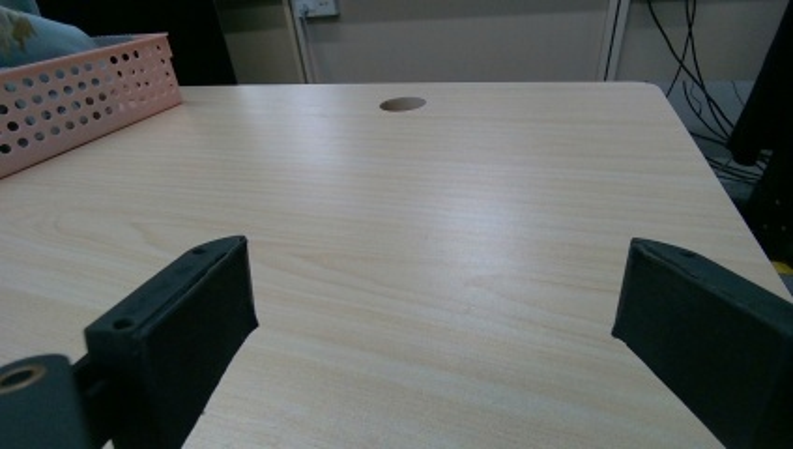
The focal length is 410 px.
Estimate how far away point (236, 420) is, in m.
0.147
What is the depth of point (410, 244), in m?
0.225
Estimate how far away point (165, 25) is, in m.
1.239
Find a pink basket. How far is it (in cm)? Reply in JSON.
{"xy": [73, 98], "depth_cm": 40.8}
